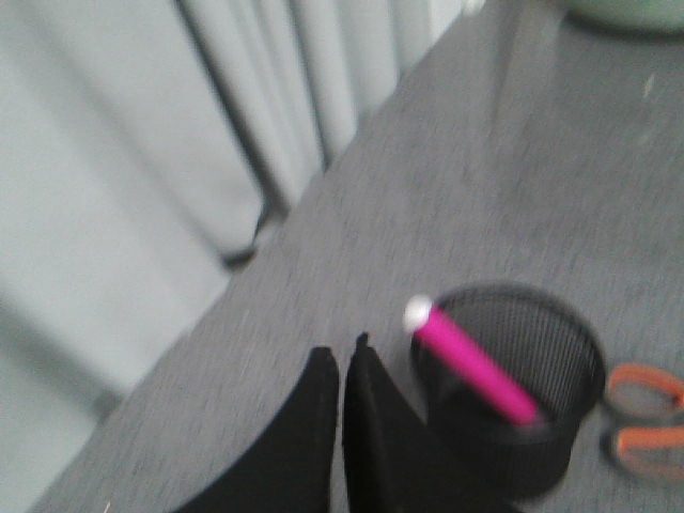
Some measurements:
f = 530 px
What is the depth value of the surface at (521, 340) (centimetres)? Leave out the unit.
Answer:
29.2
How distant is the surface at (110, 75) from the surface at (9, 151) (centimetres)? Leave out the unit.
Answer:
10.0
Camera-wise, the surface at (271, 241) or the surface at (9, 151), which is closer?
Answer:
surface at (9, 151)
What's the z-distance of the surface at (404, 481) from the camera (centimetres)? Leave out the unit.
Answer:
6.7
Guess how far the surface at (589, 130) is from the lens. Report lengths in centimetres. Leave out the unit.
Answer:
52.7
